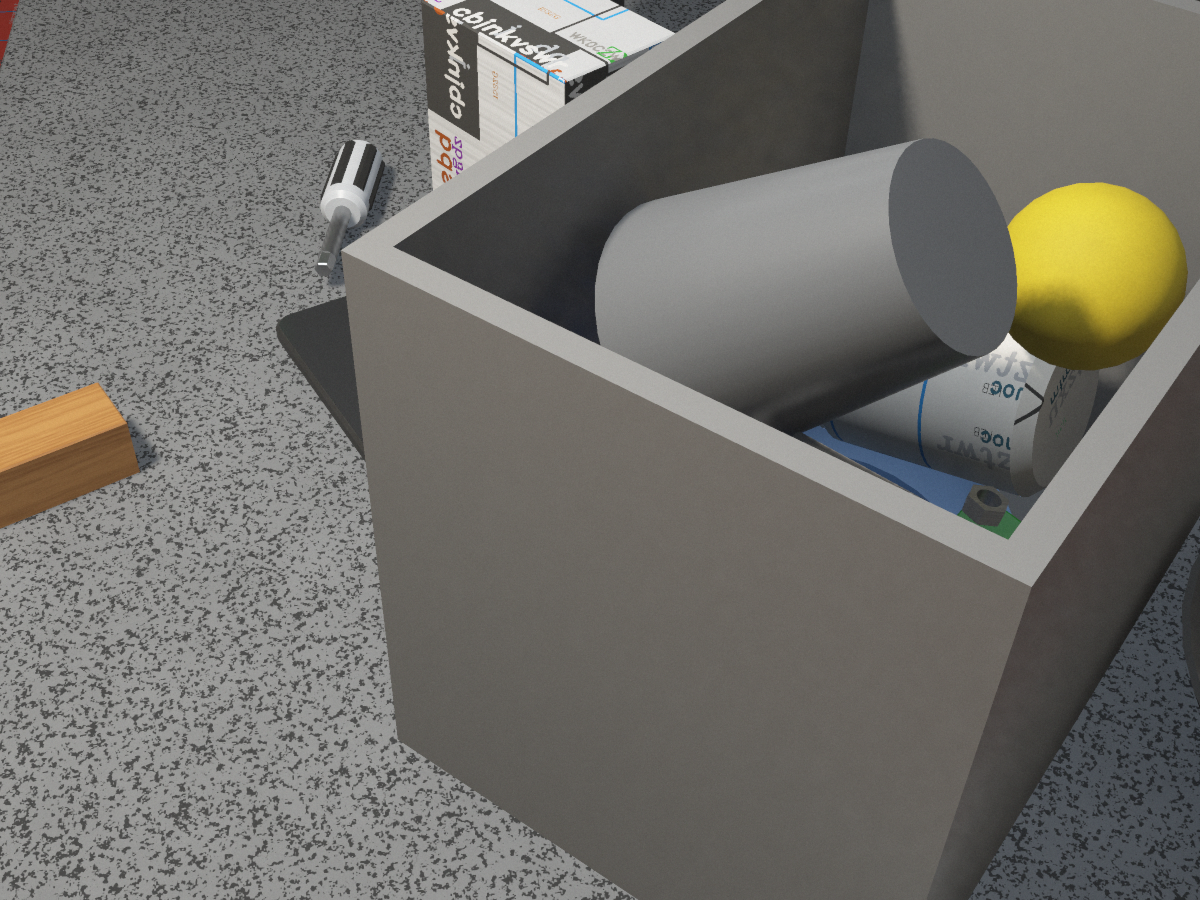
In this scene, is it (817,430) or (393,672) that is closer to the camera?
(393,672)

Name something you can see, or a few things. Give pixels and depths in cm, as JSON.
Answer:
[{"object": "nut", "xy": [985, 505], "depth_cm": 47.8}, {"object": "ball", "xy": [1094, 275], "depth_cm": 47.4}]

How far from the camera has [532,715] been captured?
18.43 inches

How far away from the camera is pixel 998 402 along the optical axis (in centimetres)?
53.2

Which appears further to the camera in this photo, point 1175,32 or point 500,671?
point 1175,32

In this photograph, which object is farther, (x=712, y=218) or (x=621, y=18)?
(x=621, y=18)

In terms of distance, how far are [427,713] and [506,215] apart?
0.185 metres

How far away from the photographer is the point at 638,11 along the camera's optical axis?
985mm

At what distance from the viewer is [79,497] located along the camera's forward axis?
2.065 feet

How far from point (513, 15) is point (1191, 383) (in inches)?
13.02

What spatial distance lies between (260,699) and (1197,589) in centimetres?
35.8

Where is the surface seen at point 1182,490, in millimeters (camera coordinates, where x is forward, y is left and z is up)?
(510, -205, -14)

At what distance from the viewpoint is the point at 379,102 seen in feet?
2.906

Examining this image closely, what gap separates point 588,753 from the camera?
460 millimetres

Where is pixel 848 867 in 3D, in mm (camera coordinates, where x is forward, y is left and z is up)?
(406, -70, -117)

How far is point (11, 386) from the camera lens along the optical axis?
68.2cm

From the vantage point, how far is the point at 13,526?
616 mm

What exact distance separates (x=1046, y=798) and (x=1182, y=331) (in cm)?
22.1
